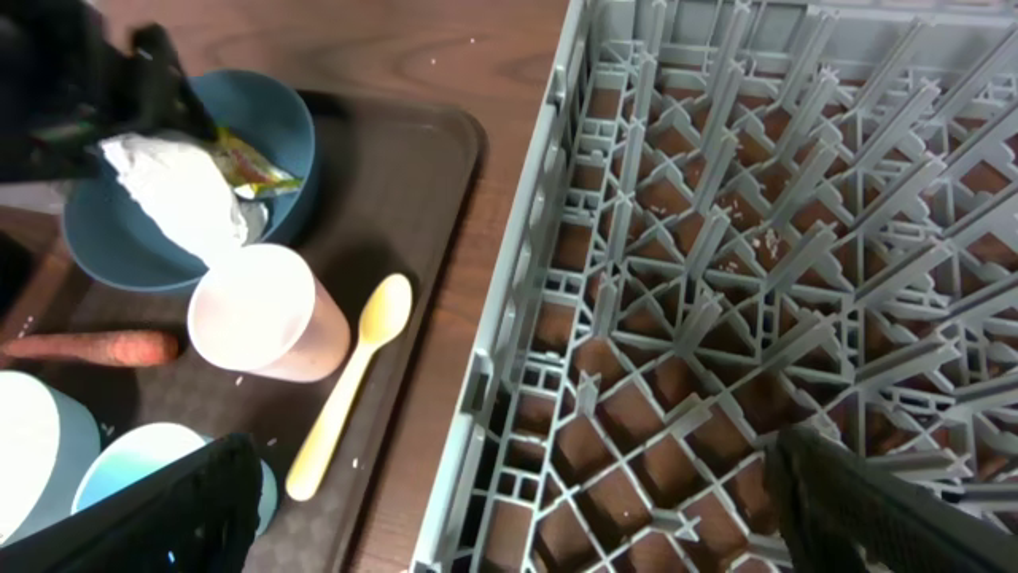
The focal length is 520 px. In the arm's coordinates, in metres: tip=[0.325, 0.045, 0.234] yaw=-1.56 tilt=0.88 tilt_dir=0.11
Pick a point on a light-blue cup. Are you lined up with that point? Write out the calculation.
Light-blue cup: pixel (161, 443)
Where the gripper would land, going straight down: (554, 511)
Error right in the picture: about -0.205 m
Error up in the picture: about 0.031 m
Picture right, in the arm's axes = (cos(yaw), sin(yaw)) = (cos(-1.56), sin(-1.56)) = (0.011, -1.000)
Picture up, in the arm's axes = (-sin(yaw), cos(yaw)) = (1.000, 0.011)
Move = error right * picture right + error up * picture up = -0.205 * (0.011, -1.000) + 0.031 * (1.000, 0.011) = (0.029, 0.205) m
Target = tip + move = (0.325, 0.045) + (0.029, 0.205) = (0.354, 0.250) m
Distance to move = sqrt(0.029^2 + 0.205^2) = 0.207 m
Lined up (within 0.02 m)? 0.207 >= 0.02, so no
